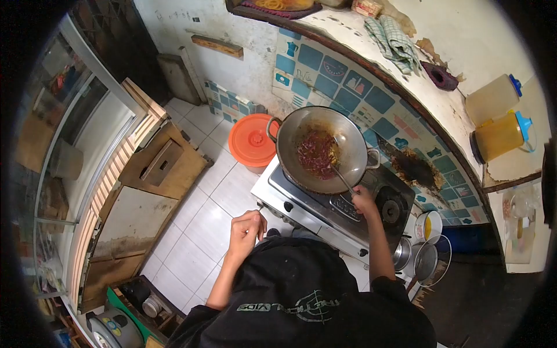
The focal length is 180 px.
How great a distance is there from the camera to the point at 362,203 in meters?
0.475

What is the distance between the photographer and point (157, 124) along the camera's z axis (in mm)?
628

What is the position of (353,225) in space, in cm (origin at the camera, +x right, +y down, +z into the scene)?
(33.1, 20.3, 76.6)

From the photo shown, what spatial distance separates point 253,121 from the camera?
119.7 centimetres

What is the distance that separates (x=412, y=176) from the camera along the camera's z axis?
0.808 m

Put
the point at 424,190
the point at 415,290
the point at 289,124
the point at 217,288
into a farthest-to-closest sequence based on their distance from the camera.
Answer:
the point at 415,290
the point at 424,190
the point at 289,124
the point at 217,288

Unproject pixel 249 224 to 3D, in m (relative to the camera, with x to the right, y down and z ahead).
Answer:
(-0.067, 0.085, 0.346)

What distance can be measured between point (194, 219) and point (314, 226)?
1.081 meters

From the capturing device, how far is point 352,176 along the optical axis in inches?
27.24

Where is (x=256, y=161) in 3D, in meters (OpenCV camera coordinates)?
(-0.165, -0.128, 1.143)

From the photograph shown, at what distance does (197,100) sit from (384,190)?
1.850 meters

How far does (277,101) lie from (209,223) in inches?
43.35

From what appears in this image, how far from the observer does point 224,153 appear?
60.50 inches

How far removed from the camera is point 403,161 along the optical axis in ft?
2.531

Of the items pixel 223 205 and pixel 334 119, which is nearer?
pixel 334 119

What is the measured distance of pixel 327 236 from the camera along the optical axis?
0.880m

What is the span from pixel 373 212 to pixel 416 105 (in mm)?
307

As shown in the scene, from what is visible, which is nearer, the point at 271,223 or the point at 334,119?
the point at 334,119

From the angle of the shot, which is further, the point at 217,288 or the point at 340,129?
the point at 340,129

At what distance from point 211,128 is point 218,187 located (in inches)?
23.87

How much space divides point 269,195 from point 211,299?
59.7 cm

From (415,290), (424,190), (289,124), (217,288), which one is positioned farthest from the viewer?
(415,290)

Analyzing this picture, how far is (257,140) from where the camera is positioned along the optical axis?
3.834 feet
